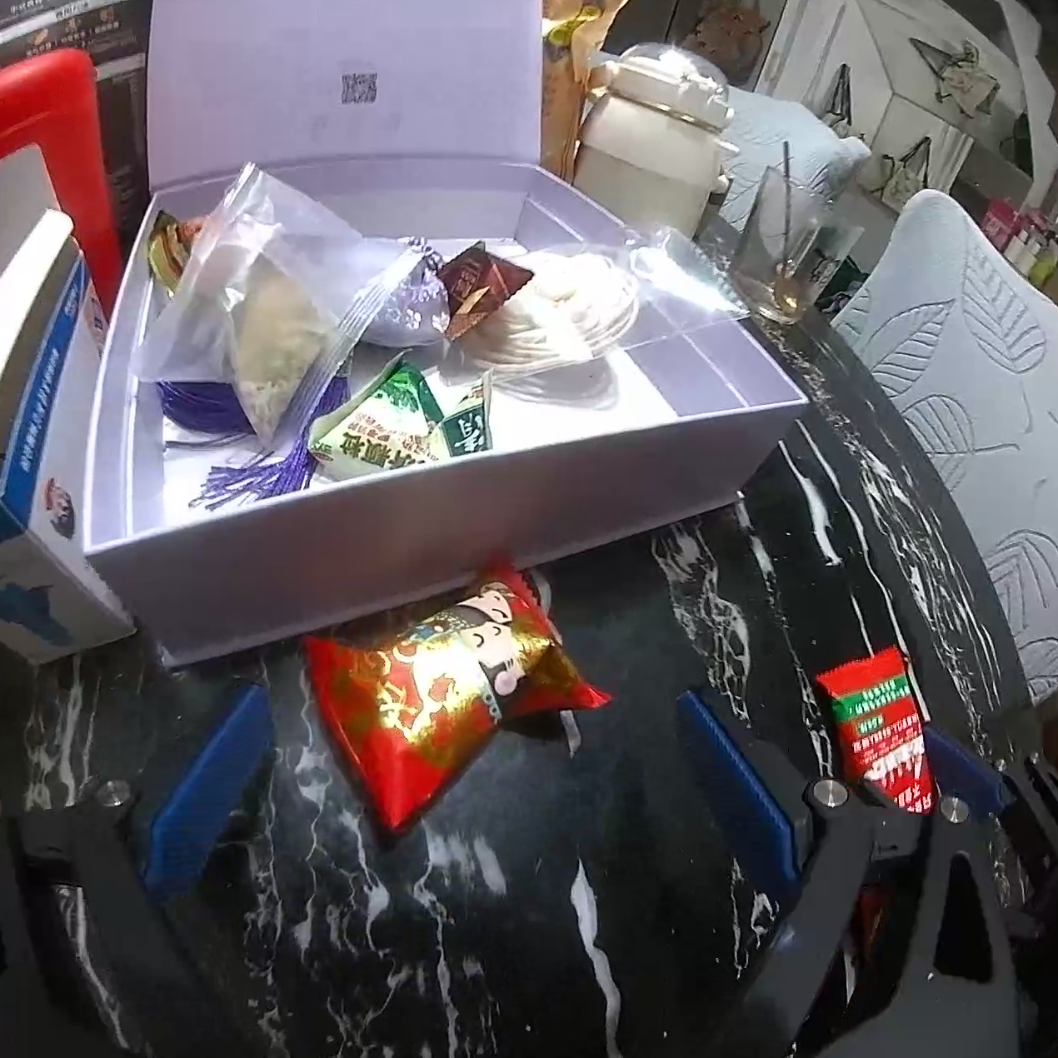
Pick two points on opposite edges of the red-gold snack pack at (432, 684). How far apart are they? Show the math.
True span ≈ 5.9 cm
Edges: (336, 742), (546, 616)
Span in pixels = √((546 − 336)² + (742 − 616)²) = 245 px
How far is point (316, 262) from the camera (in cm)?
15.3
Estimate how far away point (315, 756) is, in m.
0.122
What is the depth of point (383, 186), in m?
0.231
